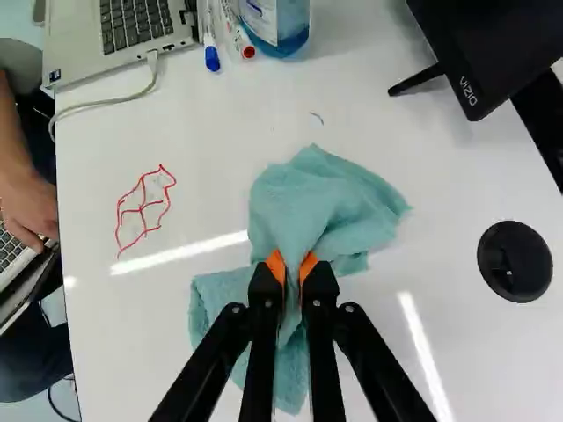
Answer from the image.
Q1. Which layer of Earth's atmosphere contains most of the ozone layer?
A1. The stratosphere

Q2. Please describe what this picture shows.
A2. A black gripper with orange tips holds a teal cloth over a white table that has red marks drawn on it, with laptops, markers and a black screen around the edges.

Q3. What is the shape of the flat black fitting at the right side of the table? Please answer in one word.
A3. Round

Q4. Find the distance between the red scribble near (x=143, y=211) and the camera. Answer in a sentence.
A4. It's 25.2 cm away.

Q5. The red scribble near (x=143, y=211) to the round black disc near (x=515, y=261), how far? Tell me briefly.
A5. Best guess: 43.1 cm.

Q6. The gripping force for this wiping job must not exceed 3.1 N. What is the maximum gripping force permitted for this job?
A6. The maximum permitted gripping force is 3.1 N.

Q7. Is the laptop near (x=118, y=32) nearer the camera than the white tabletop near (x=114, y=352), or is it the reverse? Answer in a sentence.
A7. I'd say the white tabletop.

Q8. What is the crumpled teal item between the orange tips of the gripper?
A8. A piece of cloth

